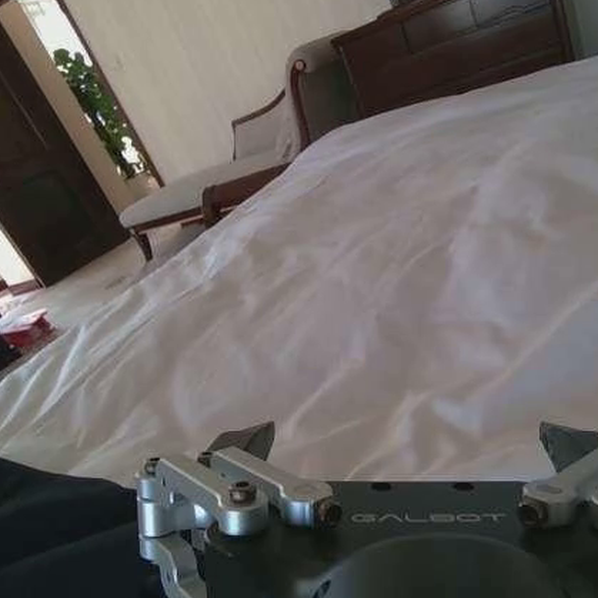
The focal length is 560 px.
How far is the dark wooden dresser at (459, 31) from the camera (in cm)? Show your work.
Physical span ≈ 110.9 cm
Edge pixels: (346, 64), (561, 2)
Apparent span = √((561 - 346)² + (64 - 2)²) = 224 px
Distance = focal length · physical span / apparent span = 560 · 110.9 / 224 = 277.2 cm
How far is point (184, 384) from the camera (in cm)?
54.9
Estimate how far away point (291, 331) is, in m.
0.561
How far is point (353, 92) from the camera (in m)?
3.077
